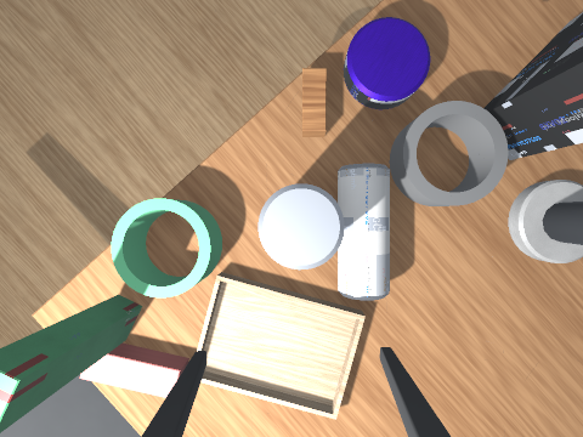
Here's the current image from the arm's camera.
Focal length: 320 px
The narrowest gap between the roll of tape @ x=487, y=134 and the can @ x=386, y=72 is 2.3 centimeters.
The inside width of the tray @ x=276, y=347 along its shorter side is 10.8 centimeters.
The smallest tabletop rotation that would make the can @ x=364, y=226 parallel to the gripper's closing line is 89 degrees.
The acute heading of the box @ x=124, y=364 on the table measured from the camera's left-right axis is 13 degrees.
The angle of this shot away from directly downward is 2 degrees.
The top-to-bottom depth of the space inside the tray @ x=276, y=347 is 1.5 centimeters.
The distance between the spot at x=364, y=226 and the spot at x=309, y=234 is 8.9 centimeters.
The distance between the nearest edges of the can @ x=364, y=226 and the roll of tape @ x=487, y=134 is 0.9 centimeters.
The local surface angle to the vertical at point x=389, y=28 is 90 degrees.
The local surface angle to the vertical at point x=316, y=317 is 90 degrees.
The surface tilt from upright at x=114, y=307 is 0 degrees.
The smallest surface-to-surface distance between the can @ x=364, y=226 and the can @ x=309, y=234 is 0.6 centimeters.
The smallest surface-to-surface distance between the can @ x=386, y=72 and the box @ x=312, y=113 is 2.0 centimeters.
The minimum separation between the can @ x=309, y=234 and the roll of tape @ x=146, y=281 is 5.8 centimeters.
